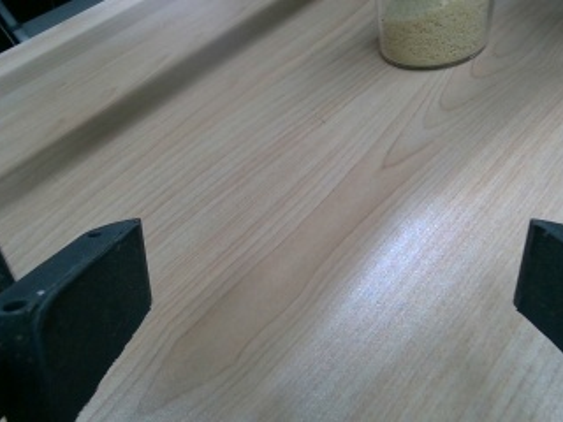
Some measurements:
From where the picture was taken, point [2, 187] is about 0.230 meters away.
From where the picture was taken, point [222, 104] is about 0.228 meters away.
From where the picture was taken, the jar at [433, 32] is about 0.184 meters away.
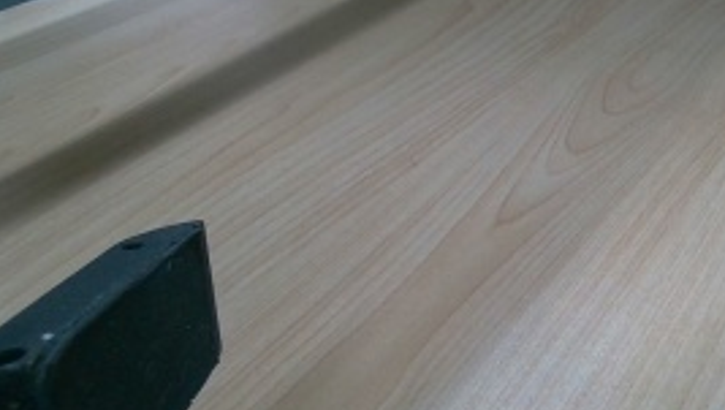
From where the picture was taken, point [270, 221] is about 0.208 meters away.
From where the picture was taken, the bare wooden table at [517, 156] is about 0.209 meters away.
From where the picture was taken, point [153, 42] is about 0.367 meters away.
